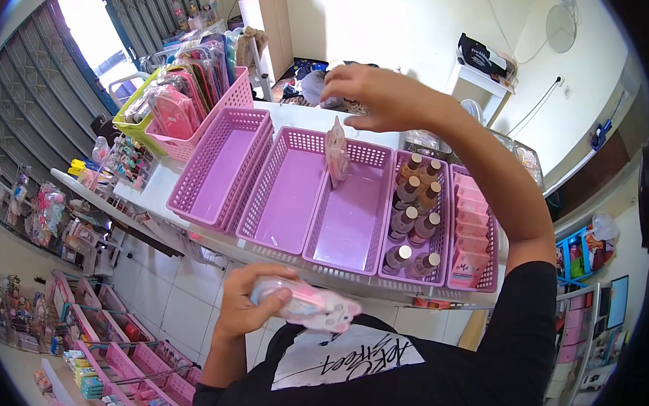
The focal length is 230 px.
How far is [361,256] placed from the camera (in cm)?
40.8

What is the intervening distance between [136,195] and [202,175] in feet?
0.865

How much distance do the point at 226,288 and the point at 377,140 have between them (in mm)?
443

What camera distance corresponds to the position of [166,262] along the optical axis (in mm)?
1389

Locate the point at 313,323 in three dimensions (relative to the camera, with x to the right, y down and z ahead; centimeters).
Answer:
(-1.3, 16.8, 28.5)

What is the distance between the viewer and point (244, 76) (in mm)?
466

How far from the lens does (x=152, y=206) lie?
44.5 cm

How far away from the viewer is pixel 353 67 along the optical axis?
0.831 feet

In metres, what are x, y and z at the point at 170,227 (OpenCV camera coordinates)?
(-0.646, 0.111, 0.802)

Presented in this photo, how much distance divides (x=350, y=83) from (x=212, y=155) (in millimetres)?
325

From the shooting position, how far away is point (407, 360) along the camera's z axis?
0.220m

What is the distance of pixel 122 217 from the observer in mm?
622

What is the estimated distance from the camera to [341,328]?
0.286 meters

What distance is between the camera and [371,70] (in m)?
0.237

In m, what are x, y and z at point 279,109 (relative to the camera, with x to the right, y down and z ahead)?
(-0.119, -0.250, 0.568)

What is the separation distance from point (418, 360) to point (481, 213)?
0.300 meters
